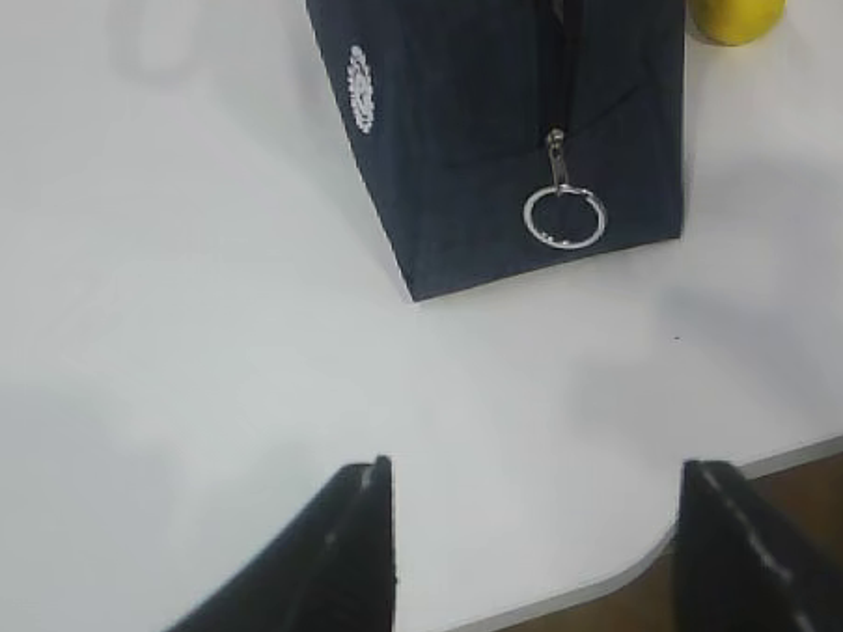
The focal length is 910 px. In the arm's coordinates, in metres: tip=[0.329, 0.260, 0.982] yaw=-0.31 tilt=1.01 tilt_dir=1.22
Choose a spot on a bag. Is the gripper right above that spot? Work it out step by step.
Bag: at (493, 64)
Where the gripper would land: below the image
Offset right in the image ≈ -0.009 m
Offset up in the image ≈ 0.180 m
Image right, in the arm's axes = (cos(yaw), sin(yaw)) = (cos(-0.31), sin(-0.31)) = (0.952, -0.305)
Image up, in the arm's axes = (-sin(yaw), cos(yaw)) = (0.305, 0.952)
Move = offset right * image right + offset up * image up = -0.009 * (0.952, -0.305) + 0.180 * (0.305, 0.952) = (0.046, 0.174) m
Goal = tip + move = (0.329, 0.260) + (0.046, 0.174) = (0.375, 0.434) m
Length of the move = sqrt(0.046^2 + 0.174^2) = 0.180 m
Lined up (within 0.02 m)? 0.180 >= 0.02, so no
